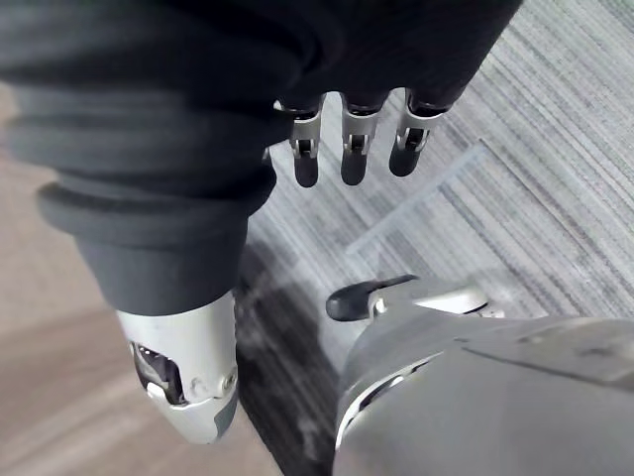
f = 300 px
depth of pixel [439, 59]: 7 centimetres
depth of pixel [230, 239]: 7 centimetres
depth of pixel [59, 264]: 38 centimetres
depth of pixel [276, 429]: 60 centimetres
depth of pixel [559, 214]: 52 centimetres
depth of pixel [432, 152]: 56 centimetres
